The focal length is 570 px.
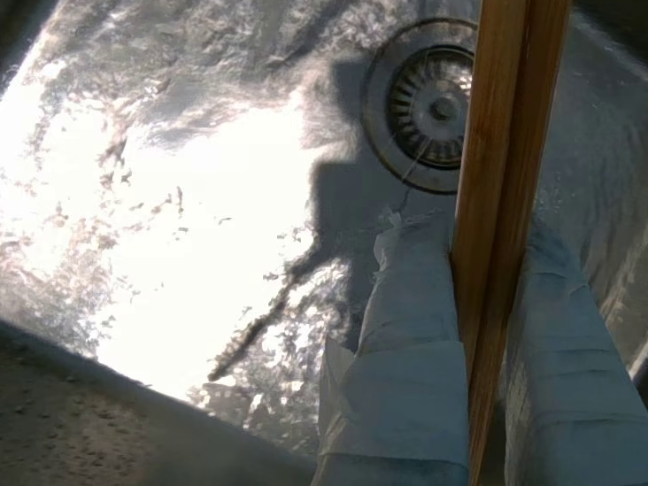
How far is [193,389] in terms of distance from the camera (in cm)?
39.9

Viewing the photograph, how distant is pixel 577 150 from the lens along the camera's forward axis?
1.297 feet

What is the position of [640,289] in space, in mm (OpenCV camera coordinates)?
(241, 35, 401)

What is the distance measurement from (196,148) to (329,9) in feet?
0.413

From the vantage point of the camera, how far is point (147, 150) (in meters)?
0.387

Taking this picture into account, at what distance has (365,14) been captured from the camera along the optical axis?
0.386 metres

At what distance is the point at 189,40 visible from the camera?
0.382 meters

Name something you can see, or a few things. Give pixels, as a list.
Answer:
- round drain [428,104]
- chopsticks [506,122]

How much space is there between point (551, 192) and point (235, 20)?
244mm

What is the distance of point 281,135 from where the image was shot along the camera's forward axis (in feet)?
1.282

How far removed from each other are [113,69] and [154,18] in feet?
0.133

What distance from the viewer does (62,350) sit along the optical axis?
0.391 m

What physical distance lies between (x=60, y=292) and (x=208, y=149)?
127 mm

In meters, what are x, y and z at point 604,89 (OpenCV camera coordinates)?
(0.203, -0.112, 0.391)

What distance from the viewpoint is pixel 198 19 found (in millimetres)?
381
